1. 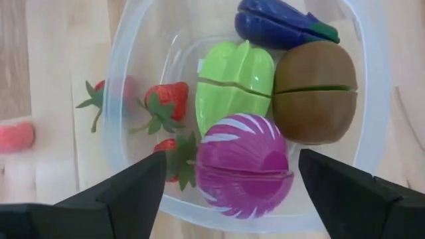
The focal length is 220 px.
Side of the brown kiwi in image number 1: right.
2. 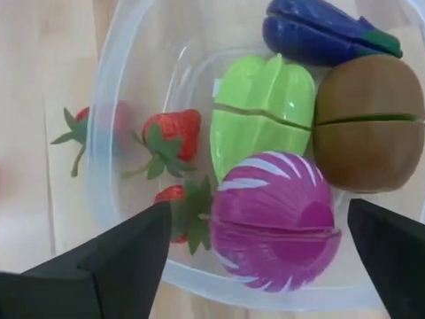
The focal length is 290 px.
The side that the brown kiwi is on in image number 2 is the right.
